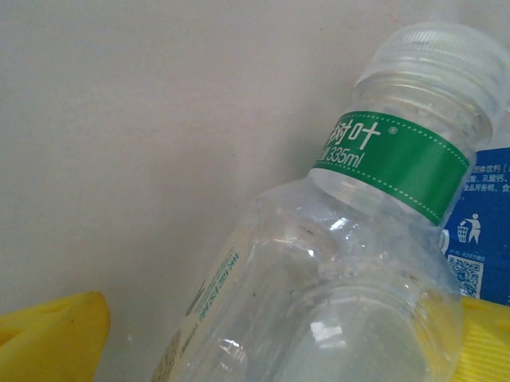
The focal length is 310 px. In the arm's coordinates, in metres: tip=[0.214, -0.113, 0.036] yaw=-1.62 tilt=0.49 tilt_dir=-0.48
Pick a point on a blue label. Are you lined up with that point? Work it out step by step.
Blue label: pixel (475, 246)
Going straight down, the gripper lands at: (260, 307)
Error right in the picture ≈ 0.059 m
Error up in the picture ≈ 0.018 m
Picture right, in the arm's axes = (cos(yaw), sin(yaw)) = (cos(-1.62), sin(-1.62)) = (-0.049, -0.999)
Picture up, in the arm's axes = (-sin(yaw), cos(yaw)) = (0.999, -0.049)
Move = error right × picture right + error up × picture up = 0.059 × (-0.049, -0.999) + 0.018 × (0.999, -0.049) = (0.015, -0.060) m
Target = tip + move = (0.214, -0.113) + (0.015, -0.060) = (0.229, -0.173) m
Length of the move = √(0.015² + (-0.060)²) = 0.062 m
Lined up (within 0.02 m)? 0.062 ≥ 0.02, so no
